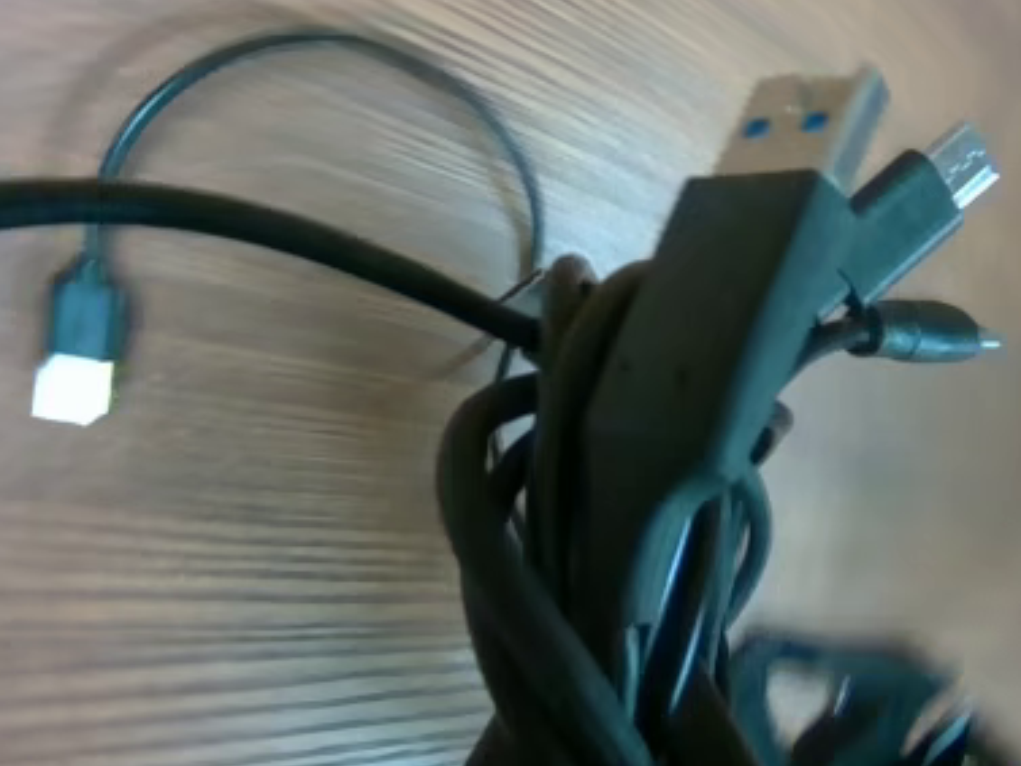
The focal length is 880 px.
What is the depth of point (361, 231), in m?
0.222
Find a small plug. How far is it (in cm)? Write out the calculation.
Position in the image: (90, 304)
Edge pixels: (69, 421), (98, 261)
Size in pixels = √((98 - 69)² + (421 - 261)²) = 163 px
Actual size ≈ 3.7 cm
Depth = focal length · actual size / size in pixels = 880 · 3.7 / 163 = 20.0 cm
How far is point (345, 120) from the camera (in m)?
0.211
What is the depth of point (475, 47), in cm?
22.6
